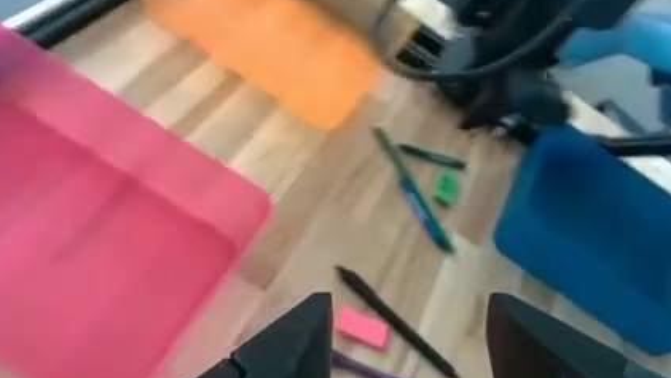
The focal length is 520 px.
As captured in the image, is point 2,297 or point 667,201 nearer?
point 2,297

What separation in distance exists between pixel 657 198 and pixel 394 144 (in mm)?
342

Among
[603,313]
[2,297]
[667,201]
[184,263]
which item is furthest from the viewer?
[667,201]

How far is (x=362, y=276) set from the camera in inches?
18.43

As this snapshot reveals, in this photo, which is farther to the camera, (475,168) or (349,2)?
(349,2)

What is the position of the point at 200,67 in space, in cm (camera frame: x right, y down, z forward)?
(-13.5, -12.1, 54.2)

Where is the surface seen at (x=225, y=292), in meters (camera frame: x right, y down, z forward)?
(-0.087, 0.083, 0.414)

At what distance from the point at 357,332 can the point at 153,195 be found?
0.671 ft

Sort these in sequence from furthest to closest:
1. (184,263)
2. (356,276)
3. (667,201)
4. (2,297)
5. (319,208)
(667,201) → (319,208) → (356,276) → (184,263) → (2,297)

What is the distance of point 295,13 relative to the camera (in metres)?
0.649

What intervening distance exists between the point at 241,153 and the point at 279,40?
180 millimetres

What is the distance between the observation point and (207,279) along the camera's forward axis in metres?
0.414

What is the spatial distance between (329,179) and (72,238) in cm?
23.2

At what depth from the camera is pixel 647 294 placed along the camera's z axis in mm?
598

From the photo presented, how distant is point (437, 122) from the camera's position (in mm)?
637

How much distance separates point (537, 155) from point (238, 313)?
0.374 metres

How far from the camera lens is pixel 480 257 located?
0.534 meters

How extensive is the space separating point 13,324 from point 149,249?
102 millimetres

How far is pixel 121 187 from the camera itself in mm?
433

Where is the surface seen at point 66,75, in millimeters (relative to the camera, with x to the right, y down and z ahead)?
(-201, -84, 407)

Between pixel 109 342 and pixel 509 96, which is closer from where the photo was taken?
pixel 109 342

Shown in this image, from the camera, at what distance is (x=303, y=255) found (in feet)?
1.504

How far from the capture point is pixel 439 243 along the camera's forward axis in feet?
1.713
